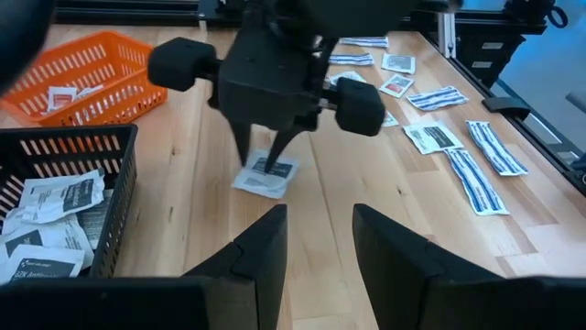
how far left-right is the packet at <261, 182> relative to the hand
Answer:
1.7 in to the left
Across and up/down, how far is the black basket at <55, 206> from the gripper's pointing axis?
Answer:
8.0 in to the left; 2.1 in down
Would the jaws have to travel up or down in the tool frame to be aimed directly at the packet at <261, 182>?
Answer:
down
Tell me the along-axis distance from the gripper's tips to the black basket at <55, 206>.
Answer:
approximately 4.4 in
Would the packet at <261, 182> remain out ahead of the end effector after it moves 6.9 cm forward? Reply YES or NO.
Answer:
YES
